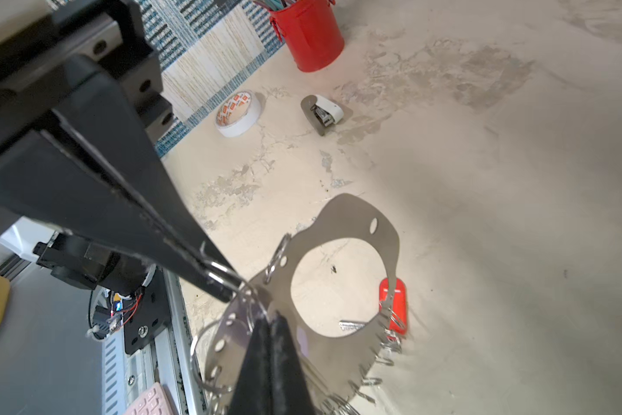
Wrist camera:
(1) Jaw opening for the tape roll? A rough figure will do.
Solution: 3 in
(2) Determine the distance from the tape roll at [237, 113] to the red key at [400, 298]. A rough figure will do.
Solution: 15 in
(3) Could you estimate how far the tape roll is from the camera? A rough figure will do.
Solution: 21 in
